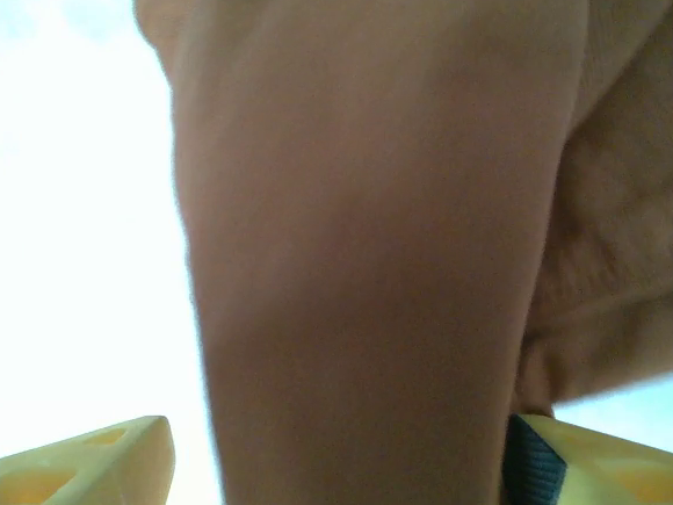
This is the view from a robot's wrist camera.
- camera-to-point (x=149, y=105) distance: 16.9 centimetres
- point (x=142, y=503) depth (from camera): 8.0 centimetres
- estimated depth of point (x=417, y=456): 8.2 centimetres
